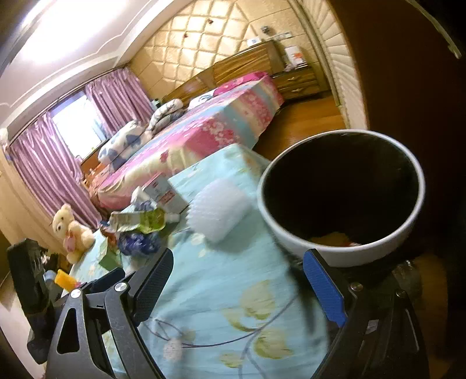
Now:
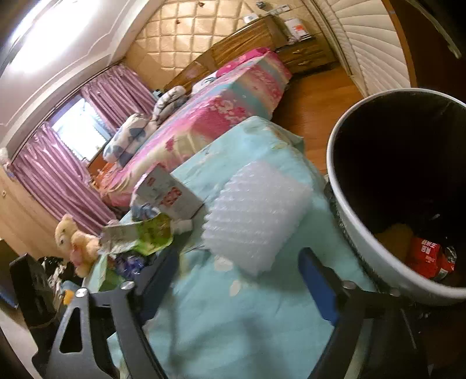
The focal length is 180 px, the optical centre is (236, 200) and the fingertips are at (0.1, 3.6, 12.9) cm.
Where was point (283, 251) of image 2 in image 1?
[232, 232]
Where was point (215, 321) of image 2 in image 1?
[187, 273]
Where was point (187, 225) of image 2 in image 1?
[175, 218]
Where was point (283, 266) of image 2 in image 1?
[230, 240]
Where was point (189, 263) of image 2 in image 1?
[174, 241]
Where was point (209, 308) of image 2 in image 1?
[185, 266]
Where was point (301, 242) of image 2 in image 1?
[242, 227]
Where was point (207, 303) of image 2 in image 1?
[184, 263]
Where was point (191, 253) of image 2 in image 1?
[177, 234]
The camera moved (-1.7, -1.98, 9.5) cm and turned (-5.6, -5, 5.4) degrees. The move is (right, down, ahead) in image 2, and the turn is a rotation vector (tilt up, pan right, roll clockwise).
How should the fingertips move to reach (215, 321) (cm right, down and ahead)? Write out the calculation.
Match in image 1: (187, 273)
Lens distortion: too large to triangulate
Depth ~ 11.2 cm
Right of the camera ~ -1.6 cm
Down from the camera ~ 9.1 cm
Offset = (right, down, depth) - fingertips = (-1.6, 9.1, 11.2) - (0.1, 3.6, 12.9) = (-1.7, 5.5, -1.7) cm
Would closing now pinch that exact spot? no
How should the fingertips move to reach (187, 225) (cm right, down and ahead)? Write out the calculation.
Match in image 1: (175, 218)
Lens distortion: small
With the camera's turn undone = (175, 218) rotated by (5.6, 5, -5.4) degrees = (193, 205)
Parallax in y = 205 - 225 = -20 px
Pixels from centre = 205 - 200 = 5 px
Depth = (focal length * move down - pixels from centre * move ahead) / parallax = (180 * (-1.98) - 5 * 9.5) / (-20) = (-356.4 - 47.5) / (-20) = -403.9 / (-20) = 20.2 cm
Right of the camera ~ -5.7 cm
Down from the camera ~ 3.0 cm
Offset = (right, down, depth) - fingertips = (-5.7, 3.0, 20.2) - (0.1, 3.6, 12.9) = (-5.8, -0.6, 7.3) cm
Would closing now pinch that exact spot? no
